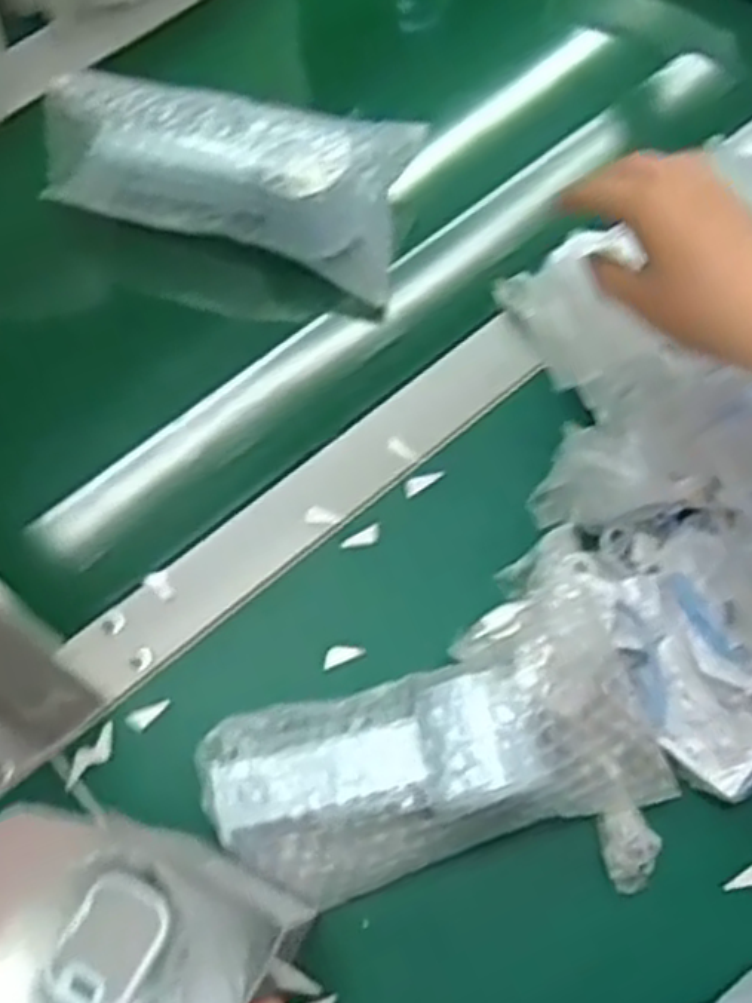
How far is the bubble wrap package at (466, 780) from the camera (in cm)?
49.4
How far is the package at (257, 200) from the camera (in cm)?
59.8
